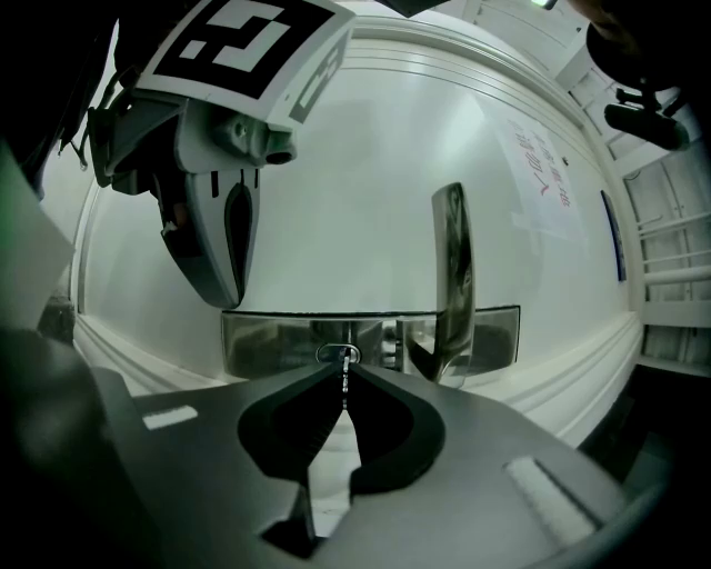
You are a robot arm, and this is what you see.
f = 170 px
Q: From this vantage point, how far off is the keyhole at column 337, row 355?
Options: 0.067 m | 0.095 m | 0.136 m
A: 0.136 m
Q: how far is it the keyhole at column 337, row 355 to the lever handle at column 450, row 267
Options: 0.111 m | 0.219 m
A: 0.111 m
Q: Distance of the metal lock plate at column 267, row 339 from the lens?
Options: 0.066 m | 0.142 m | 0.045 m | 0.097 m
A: 0.142 m
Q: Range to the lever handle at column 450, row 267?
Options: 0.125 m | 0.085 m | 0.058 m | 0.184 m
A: 0.085 m
